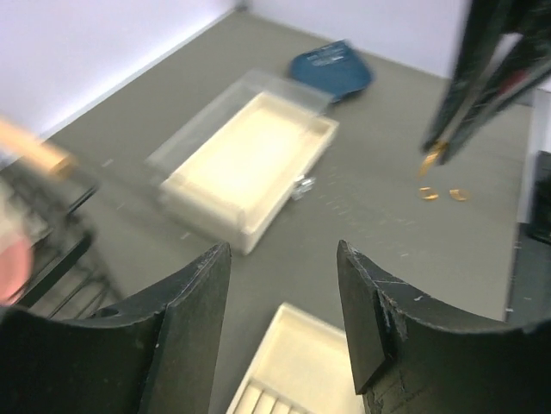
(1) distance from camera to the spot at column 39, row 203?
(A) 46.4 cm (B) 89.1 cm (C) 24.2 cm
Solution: A
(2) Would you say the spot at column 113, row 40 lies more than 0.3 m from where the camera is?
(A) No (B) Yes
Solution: B
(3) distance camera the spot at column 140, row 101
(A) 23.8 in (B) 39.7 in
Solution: A
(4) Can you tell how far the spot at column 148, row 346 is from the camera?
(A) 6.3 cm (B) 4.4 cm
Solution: A
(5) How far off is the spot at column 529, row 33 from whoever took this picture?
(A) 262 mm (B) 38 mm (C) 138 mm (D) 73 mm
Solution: C
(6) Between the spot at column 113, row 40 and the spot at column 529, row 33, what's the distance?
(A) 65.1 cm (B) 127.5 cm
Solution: A
